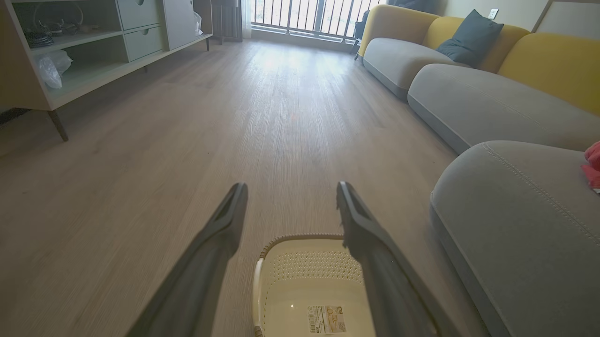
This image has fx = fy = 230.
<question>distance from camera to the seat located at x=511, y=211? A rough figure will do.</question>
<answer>About 0.5 metres.</answer>
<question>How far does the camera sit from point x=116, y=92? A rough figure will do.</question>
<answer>Depth: 1.3 metres.</answer>
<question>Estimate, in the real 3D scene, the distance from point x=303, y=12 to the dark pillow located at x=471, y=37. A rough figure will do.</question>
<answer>Around 2.3 metres, point to point.</answer>
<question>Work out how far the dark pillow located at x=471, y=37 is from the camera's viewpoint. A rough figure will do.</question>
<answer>1.7 metres, roughly.</answer>
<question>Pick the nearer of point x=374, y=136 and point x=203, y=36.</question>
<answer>Point x=374, y=136 is nearer.</answer>
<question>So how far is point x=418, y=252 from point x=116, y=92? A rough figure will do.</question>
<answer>Roughly 1.7 metres.</answer>
